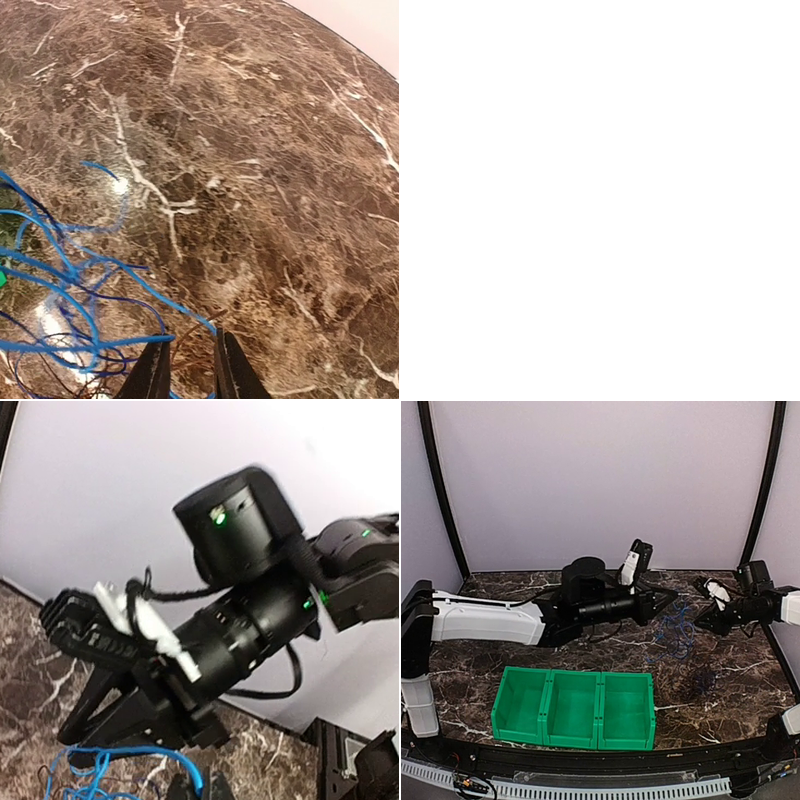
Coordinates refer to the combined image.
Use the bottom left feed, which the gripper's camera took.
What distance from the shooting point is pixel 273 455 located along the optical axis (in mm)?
488

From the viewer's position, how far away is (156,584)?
1.975 feet

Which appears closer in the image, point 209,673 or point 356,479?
point 209,673

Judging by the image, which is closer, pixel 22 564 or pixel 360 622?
pixel 360 622

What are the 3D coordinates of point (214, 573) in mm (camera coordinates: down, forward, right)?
(-17, 240, 9)

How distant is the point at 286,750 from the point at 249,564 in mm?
392

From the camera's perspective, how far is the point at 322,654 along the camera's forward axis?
1.891ft

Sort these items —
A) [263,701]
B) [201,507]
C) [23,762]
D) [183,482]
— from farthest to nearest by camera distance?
[263,701]
[183,482]
[23,762]
[201,507]

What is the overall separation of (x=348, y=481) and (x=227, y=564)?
1.115ft

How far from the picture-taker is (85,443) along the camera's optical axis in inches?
21.45

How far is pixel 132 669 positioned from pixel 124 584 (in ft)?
1.355

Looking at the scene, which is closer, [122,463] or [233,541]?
[233,541]

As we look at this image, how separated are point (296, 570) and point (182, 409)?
362 mm

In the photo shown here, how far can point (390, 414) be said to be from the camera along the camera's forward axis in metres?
0.424

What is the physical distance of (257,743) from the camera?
0.511 meters

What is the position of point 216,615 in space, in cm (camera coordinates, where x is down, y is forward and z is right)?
(1.0, 24.8, 1.1)

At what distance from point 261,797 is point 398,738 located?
0.184 m

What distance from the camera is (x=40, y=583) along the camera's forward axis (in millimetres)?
662

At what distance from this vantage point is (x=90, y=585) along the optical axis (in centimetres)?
63.6

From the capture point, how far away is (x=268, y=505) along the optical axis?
22.4cm

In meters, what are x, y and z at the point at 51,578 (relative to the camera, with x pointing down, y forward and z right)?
(-0.038, 0.651, -0.271)

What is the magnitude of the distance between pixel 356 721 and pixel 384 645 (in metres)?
0.156

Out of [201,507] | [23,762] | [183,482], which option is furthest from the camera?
[183,482]
